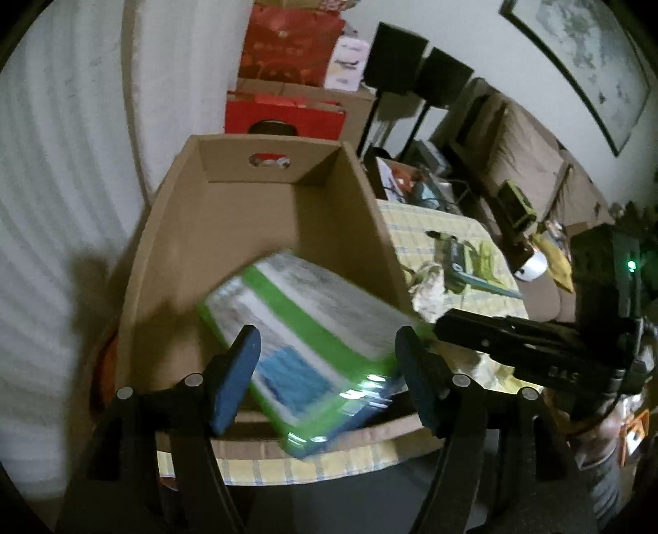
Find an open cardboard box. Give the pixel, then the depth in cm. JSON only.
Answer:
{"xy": [247, 222], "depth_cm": 32.7}

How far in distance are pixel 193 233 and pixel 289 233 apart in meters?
0.130

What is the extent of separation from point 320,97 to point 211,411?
2.163 ft

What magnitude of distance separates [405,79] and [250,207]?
636 millimetres

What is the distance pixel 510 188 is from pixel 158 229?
0.831m

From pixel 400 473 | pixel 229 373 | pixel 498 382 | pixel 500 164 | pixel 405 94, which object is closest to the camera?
pixel 229 373

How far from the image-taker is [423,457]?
206 millimetres

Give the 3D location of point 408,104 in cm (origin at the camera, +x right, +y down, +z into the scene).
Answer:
(35.9, -69.9, 90.3)

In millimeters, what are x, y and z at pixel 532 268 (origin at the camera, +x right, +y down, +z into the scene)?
(720, 13, 671)

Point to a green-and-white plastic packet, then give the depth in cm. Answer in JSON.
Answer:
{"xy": [313, 337], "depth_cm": 18.2}

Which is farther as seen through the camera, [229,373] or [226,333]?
[226,333]

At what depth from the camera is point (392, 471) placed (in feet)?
0.632

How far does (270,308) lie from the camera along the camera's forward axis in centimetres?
21.2

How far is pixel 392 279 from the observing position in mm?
218

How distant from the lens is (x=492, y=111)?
2.428 feet

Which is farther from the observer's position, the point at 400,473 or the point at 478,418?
the point at 400,473

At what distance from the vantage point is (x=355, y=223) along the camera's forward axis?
11.53 inches

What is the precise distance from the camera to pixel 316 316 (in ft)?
0.655

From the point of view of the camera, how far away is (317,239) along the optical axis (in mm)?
337
